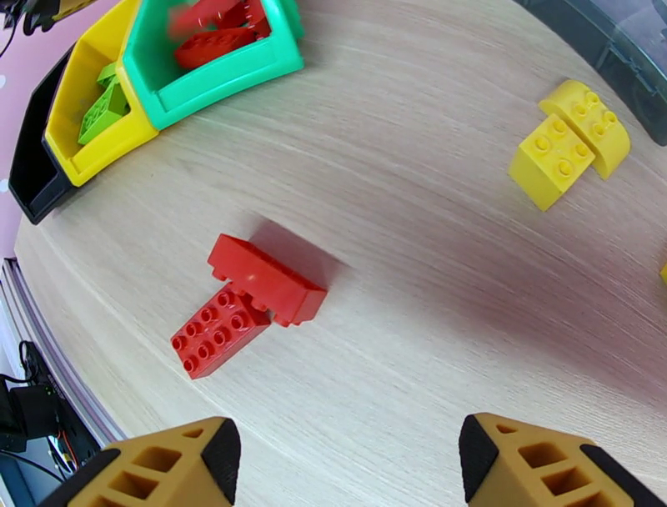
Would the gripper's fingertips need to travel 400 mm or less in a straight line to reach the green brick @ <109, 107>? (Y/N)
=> Y
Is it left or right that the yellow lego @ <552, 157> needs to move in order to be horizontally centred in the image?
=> left
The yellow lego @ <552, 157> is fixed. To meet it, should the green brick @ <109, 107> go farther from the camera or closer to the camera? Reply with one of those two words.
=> closer
